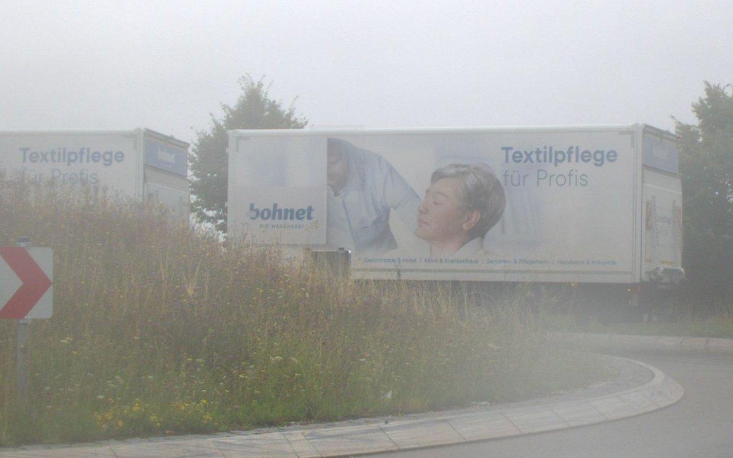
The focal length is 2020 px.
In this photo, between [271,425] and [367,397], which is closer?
[271,425]

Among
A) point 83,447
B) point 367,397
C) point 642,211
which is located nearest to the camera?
point 83,447

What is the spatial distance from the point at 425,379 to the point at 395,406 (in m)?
0.62

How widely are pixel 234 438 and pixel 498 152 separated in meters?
19.6

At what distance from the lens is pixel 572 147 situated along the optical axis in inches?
1280

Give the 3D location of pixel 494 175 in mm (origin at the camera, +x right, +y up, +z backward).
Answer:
(2092, 877, -33003)

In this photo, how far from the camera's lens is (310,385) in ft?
46.8

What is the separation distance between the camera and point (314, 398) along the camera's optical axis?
14727 millimetres

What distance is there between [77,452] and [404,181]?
2004cm

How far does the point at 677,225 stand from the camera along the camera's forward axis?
31.8m

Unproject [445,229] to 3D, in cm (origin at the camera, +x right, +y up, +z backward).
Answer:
(130, -1, -3328)

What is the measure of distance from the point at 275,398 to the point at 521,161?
18246 millimetres

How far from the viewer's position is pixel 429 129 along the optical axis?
33456 millimetres

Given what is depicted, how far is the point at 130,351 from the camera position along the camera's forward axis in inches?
636

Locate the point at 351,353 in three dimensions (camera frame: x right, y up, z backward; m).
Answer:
(-0.13, -1.07, -17.37)

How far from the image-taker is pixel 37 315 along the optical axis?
1408 centimetres

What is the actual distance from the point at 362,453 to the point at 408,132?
801 inches

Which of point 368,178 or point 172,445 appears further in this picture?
point 368,178

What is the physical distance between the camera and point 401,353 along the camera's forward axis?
16.3 meters

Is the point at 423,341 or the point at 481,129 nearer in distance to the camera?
the point at 423,341

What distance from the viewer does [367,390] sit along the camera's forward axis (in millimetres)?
16008

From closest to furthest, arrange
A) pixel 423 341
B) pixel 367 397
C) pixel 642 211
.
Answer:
pixel 367 397
pixel 423 341
pixel 642 211

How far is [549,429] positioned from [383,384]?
4.31 feet
